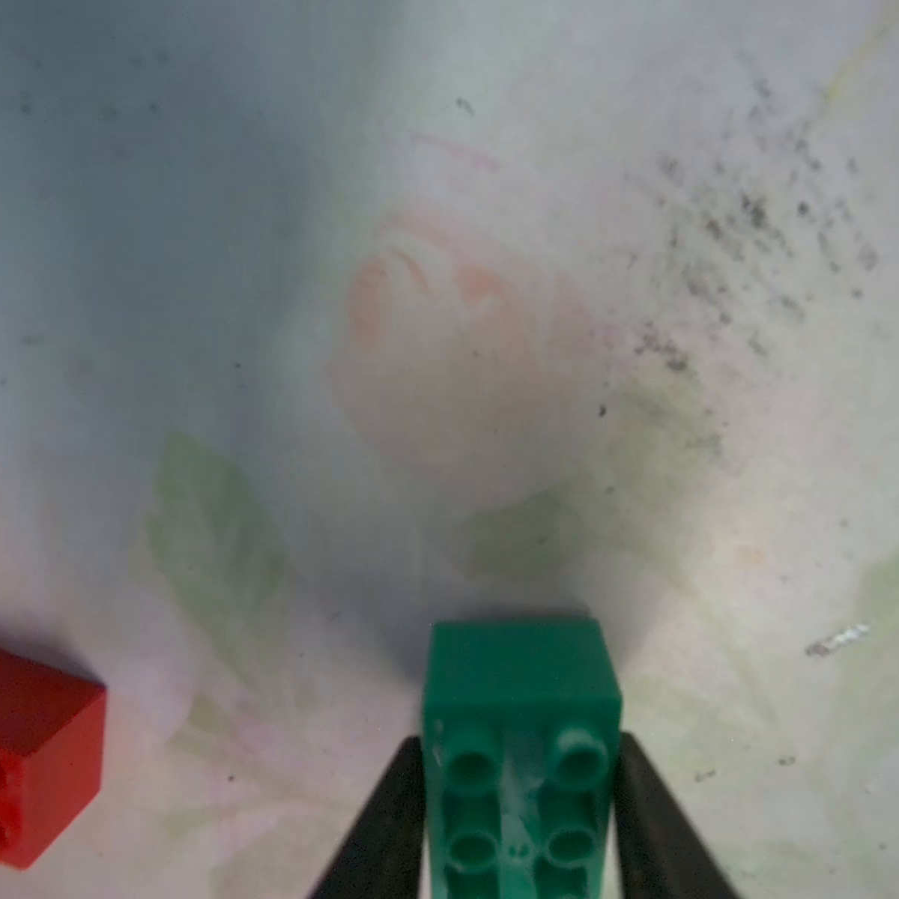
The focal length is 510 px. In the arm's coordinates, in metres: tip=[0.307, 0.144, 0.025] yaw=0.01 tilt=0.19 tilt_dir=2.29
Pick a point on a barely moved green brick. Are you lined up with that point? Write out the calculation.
Barely moved green brick: at (520, 677)
Going straight down, the gripper lands at: (510, 754)
Offset right in the picture ≈ 0.002 m
Offset up in the picture ≈ 0.021 m
Picture right, in the arm's axes = (cos(yaw), sin(yaw)) = (cos(0.01), sin(0.01)) = (1.000, 0.010)
Picture up, in the arm's axes = (-sin(yaw), cos(yaw)) = (-0.010, 1.000)
Move = offset right × picture right + offset up × picture up = 0.002 × (1.000, 0.010) + 0.021 × (-0.010, 1.000) = (0.002, 0.021) m
Goal = tip + move = (0.307, 0.144) + (0.002, 0.021) = (0.309, 0.165) m
Length of the move = √(0.002² + 0.021²) = 0.021 m
Lined up (within 0.02 m)? 0.021 ≥ 0.02, so no
